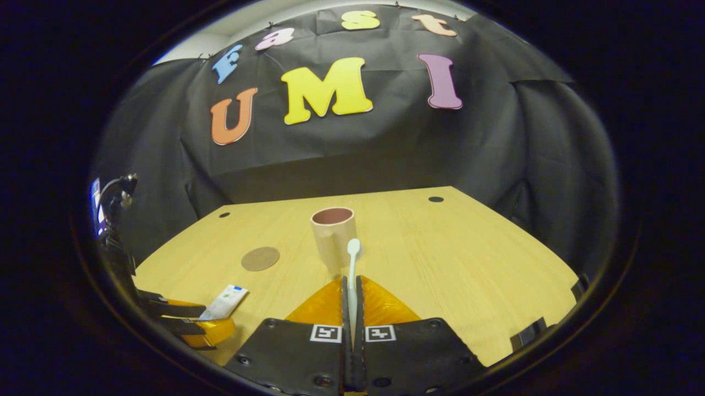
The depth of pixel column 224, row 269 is 29.2cm.
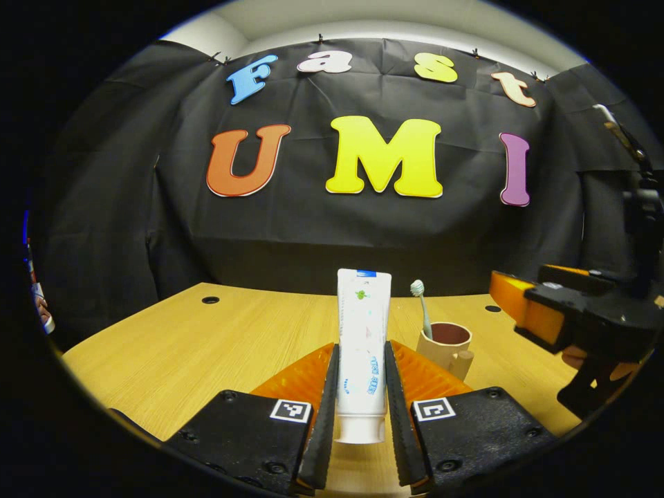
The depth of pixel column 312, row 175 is 60.5cm.
